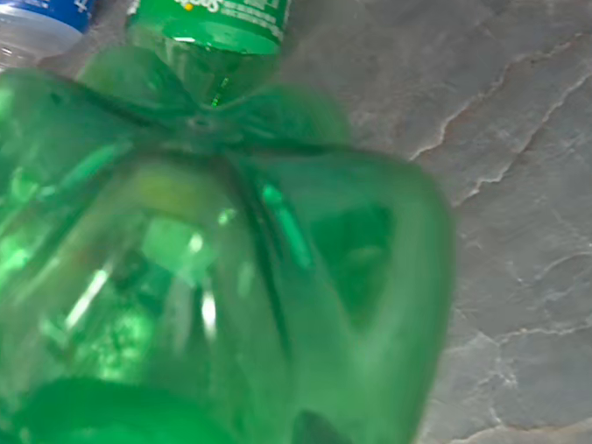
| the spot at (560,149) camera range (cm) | 23.7 |
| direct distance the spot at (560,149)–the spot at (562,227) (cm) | 2.5 |
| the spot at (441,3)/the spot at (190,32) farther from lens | spot at (441,3) |
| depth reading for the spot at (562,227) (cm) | 23.9 |
